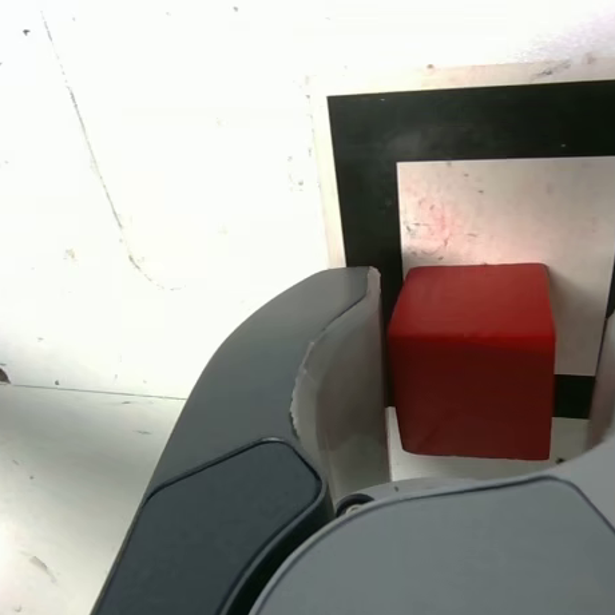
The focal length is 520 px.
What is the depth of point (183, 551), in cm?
6.2
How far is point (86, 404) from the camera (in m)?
0.226
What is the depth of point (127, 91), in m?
0.151
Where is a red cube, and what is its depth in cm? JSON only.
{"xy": [472, 340], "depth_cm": 12.3}
